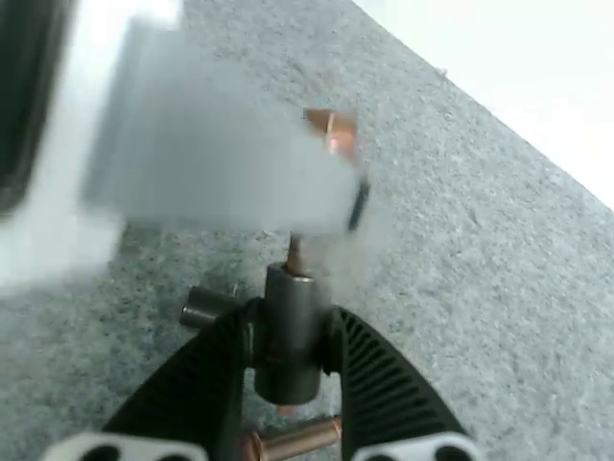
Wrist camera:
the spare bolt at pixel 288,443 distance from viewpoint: 16.7 cm
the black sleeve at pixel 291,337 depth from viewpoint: 11.8 cm
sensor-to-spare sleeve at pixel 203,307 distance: 19.0 cm
